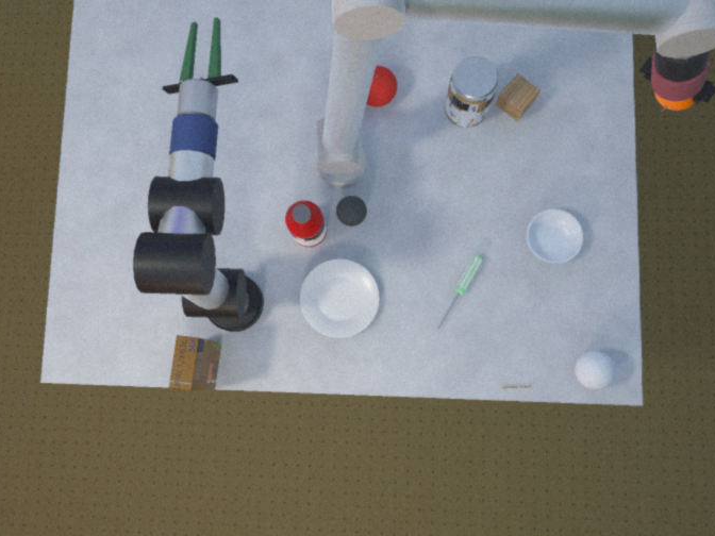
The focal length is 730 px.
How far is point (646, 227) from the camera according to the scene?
7.350ft

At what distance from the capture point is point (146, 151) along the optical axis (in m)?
1.41

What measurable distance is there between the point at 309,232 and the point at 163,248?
0.38 m

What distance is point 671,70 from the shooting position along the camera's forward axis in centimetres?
97.5

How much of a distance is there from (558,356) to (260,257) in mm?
567

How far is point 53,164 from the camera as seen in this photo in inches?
91.85

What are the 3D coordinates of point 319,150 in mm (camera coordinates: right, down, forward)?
(-65, -202, 1253)

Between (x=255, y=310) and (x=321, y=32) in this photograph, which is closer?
(x=255, y=310)

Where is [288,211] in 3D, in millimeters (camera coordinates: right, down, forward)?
(-120, -99, 1270)

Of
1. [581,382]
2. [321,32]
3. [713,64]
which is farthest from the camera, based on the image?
[713,64]

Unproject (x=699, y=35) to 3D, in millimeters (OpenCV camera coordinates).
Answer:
(387, -264, 857)

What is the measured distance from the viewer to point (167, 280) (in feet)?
3.02

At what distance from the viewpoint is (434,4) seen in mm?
764

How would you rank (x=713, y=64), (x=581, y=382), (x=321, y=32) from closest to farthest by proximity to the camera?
(x=581, y=382) → (x=321, y=32) → (x=713, y=64)

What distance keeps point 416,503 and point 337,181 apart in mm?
1179

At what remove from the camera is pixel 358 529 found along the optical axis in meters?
2.14

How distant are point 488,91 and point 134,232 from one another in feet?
2.30

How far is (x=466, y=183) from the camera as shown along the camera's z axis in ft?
4.51

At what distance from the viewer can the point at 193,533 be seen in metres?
2.15

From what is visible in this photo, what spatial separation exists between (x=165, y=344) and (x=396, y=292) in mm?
440

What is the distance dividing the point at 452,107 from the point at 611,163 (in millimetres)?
311
